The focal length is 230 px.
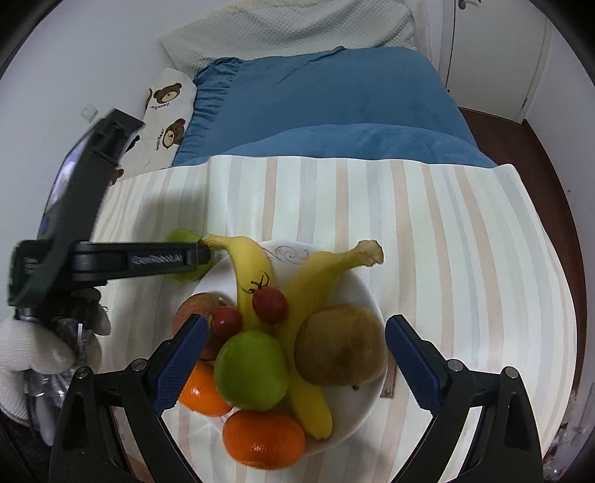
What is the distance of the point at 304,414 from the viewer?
0.142m

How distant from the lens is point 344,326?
0.129 m

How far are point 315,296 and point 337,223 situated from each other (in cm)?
7.9

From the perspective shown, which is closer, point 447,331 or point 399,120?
point 447,331

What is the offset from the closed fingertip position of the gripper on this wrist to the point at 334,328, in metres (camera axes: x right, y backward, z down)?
(0.023, -0.001, 0.009)

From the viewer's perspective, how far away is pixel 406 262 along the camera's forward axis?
7.17 inches

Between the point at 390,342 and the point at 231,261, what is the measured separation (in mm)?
146

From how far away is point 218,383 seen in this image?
0.130 metres

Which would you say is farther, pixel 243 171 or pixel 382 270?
pixel 243 171

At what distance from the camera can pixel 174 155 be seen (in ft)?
2.685

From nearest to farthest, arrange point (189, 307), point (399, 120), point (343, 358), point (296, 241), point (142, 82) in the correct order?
1. point (343, 358)
2. point (189, 307)
3. point (296, 241)
4. point (399, 120)
5. point (142, 82)

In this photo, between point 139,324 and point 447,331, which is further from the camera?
point 139,324

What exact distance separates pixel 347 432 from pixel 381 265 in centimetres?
14.4

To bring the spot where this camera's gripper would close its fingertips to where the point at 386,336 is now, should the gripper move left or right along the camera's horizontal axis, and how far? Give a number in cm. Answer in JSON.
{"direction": "right", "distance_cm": 4.6}

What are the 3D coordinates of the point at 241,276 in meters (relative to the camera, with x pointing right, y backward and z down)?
(-0.044, -0.185, 0.020)

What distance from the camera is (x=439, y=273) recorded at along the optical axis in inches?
6.51

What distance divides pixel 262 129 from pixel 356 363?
2.652ft

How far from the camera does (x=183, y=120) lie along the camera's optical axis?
84.6 cm

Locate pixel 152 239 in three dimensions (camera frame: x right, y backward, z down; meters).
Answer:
(-0.180, -0.252, -0.015)

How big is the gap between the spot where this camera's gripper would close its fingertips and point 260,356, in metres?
0.038

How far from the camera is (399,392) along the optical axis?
142mm

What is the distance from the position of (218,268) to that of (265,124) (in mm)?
705

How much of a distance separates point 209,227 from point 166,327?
121 mm

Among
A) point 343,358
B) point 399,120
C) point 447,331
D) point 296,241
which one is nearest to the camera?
point 343,358

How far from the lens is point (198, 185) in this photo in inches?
9.84

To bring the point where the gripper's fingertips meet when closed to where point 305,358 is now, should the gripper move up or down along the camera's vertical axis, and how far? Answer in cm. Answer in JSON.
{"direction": "down", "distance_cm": 3.0}

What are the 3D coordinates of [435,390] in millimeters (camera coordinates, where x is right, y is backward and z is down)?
(49, -58, 48)
